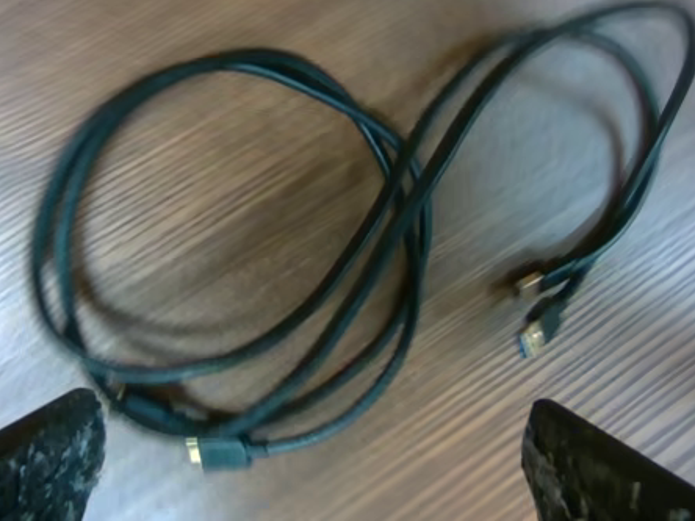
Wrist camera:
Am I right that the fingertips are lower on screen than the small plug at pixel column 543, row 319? yes
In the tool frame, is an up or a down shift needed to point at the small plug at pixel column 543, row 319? down
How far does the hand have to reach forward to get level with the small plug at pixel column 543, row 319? 4.4 inches
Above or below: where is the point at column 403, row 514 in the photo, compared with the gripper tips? below
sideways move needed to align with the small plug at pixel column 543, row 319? 3.9 inches to the right
